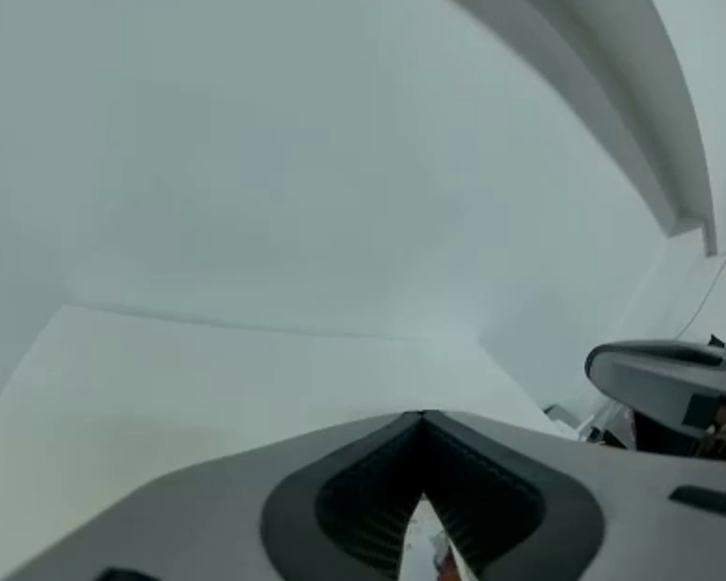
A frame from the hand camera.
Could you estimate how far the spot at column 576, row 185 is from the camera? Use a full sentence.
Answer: From where the picture was taken, the spot at column 576, row 185 is about 497 mm away.
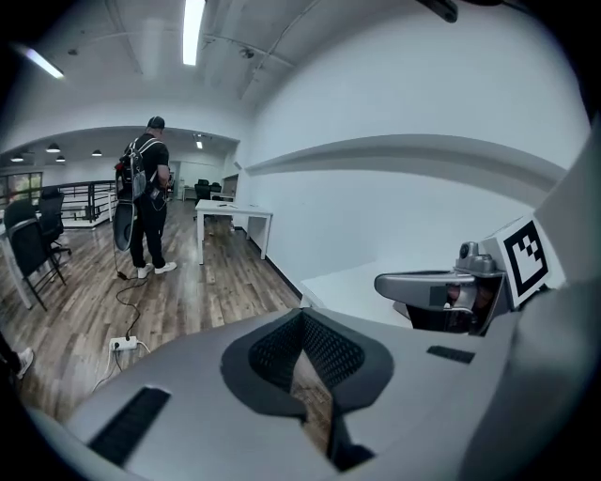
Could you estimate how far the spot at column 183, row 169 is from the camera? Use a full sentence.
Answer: From where the picture was taken, the spot at column 183, row 169 is about 3888 mm away.
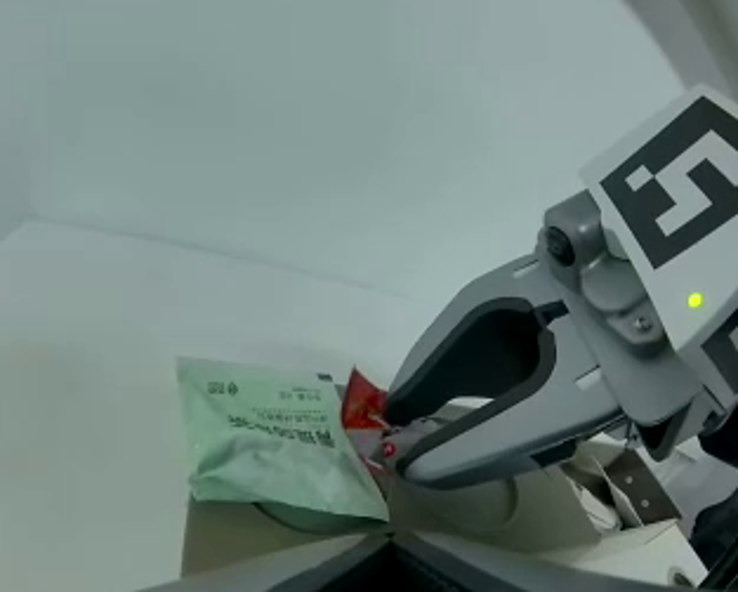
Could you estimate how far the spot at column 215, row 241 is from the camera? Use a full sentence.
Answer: From where the picture was taken, the spot at column 215, row 241 is about 450 mm away.
